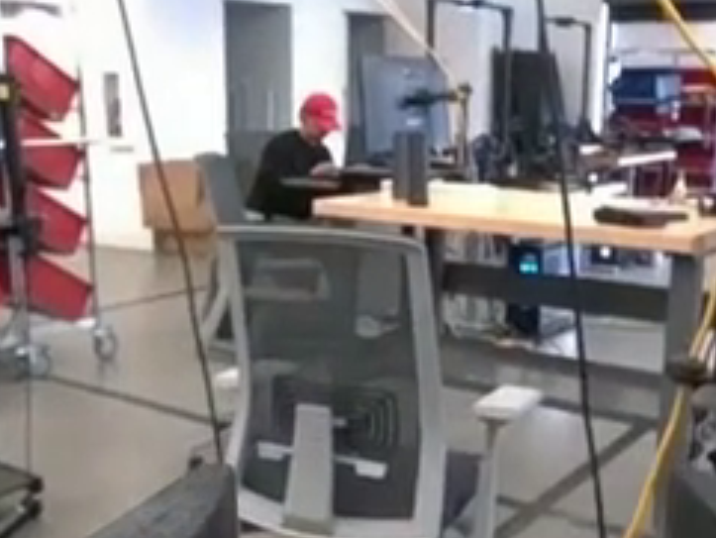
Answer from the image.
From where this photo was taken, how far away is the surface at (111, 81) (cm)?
471.1 cm.

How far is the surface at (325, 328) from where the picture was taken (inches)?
73.6 in.

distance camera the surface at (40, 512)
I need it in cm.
297.7 cm.

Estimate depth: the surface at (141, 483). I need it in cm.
320.7 cm.

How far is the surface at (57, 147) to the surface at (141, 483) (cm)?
144.6 cm.

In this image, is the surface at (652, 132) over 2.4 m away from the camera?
Yes.

